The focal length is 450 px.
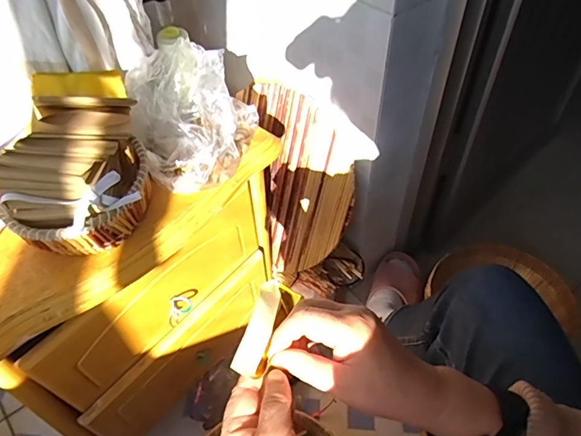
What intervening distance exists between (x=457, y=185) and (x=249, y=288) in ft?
1.708

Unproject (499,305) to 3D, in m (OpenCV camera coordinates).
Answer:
(0.238, 0.100, 0.515)

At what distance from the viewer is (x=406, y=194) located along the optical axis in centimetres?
95.4

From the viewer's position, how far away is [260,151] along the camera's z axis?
66.2 cm

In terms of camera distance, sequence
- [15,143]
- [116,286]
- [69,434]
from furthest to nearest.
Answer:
1. [69,434]
2. [116,286]
3. [15,143]

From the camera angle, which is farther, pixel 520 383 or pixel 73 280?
pixel 73 280

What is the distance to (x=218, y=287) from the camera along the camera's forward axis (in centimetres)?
74.4

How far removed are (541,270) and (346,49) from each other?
26.52 inches

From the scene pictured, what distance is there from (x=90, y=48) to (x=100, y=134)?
0.460ft

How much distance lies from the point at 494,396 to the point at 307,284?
61.2 cm

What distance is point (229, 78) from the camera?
1.048 m

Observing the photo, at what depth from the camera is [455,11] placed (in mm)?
693

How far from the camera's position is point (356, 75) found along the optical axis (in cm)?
70.5

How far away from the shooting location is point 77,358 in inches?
22.50

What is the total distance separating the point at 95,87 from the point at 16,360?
0.341 metres

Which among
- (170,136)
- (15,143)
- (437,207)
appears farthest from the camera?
(437,207)

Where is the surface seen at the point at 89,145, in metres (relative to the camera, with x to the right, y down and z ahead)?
(-0.215, -0.077, 0.484)

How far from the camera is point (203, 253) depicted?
686 mm

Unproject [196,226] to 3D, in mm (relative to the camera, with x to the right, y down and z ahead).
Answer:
(-119, 10, 573)

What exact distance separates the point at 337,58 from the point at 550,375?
0.528 m

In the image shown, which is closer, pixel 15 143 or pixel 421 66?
pixel 15 143

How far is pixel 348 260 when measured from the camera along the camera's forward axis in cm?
93.7

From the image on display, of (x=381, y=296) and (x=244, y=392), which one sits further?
(x=381, y=296)
